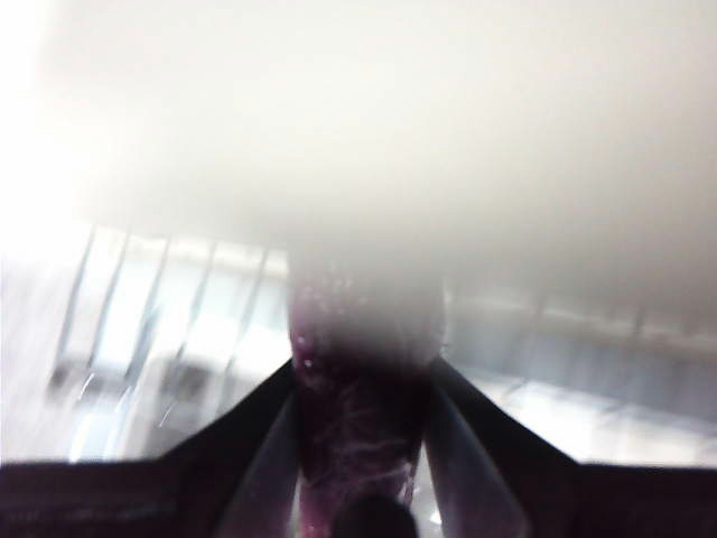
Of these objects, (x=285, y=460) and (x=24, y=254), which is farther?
(x=24, y=254)

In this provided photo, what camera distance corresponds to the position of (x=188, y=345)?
0.920 ft

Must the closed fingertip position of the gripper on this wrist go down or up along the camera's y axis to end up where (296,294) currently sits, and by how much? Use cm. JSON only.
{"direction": "up", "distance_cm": 2.1}

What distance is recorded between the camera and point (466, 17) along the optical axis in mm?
210

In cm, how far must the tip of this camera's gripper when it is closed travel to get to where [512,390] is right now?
9.8

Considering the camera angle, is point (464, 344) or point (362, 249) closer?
point (362, 249)

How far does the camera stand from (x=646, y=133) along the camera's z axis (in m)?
0.20

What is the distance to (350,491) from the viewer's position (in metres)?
0.11

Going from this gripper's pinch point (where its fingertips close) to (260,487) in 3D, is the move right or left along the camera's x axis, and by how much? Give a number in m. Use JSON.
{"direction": "left", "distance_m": 0.019}

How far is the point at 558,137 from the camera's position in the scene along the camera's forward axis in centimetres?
20.6

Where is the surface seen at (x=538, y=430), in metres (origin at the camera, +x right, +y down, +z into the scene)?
(0.068, 0.065, 0.201)

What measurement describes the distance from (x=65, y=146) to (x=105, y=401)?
0.17m

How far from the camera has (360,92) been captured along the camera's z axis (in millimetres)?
219

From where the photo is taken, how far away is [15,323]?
34.6 cm

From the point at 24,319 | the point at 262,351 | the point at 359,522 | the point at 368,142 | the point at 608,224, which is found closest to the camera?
the point at 359,522

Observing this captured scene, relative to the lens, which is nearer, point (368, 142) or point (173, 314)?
point (368, 142)

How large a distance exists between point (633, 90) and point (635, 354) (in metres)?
0.10

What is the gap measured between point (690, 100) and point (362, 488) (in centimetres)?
18.6

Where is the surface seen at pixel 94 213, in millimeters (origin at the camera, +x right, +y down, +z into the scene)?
(-179, -36, 333)

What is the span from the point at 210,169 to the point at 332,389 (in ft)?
0.58

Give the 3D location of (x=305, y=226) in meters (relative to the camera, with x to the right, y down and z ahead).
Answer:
(-0.029, -0.019, 0.239)

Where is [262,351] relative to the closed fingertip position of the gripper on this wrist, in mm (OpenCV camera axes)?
(-54, 17, 126)

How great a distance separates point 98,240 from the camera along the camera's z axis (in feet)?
1.07

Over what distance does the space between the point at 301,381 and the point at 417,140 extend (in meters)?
0.14

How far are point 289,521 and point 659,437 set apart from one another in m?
0.14

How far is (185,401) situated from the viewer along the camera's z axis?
0.898 ft

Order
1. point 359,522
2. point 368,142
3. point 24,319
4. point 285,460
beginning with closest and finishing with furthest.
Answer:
point 359,522 → point 285,460 → point 368,142 → point 24,319
